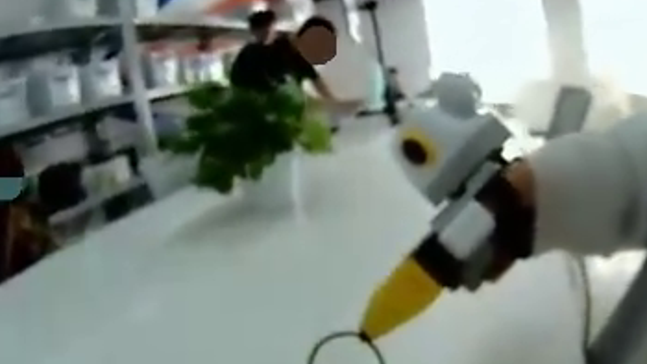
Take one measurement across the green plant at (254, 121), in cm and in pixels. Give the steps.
Real size ~ 29.8 cm
Endpoints: (181, 152), (306, 100)
Size in pixels = sqrt((306 - 181)**2 + (152 - 100)**2) = 135 px
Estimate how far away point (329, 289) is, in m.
0.513
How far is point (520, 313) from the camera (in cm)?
38.6
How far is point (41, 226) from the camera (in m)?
1.386
